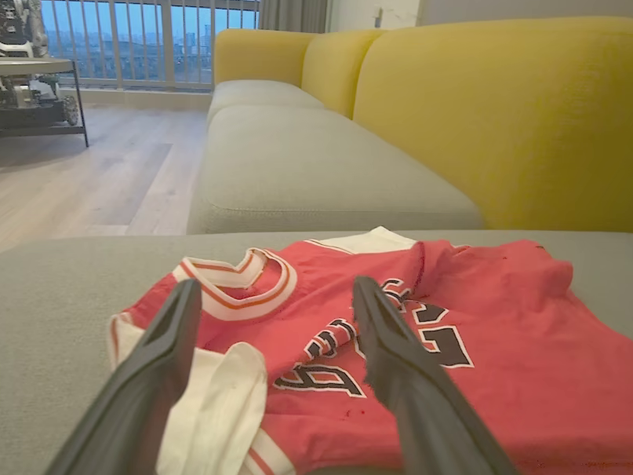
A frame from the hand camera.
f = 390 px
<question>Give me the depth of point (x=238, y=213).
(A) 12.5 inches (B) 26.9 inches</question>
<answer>(B) 26.9 inches</answer>
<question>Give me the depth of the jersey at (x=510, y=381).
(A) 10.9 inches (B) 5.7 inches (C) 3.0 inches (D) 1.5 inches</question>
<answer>(A) 10.9 inches</answer>
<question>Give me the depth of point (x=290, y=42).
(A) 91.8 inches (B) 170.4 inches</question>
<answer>(A) 91.8 inches</answer>
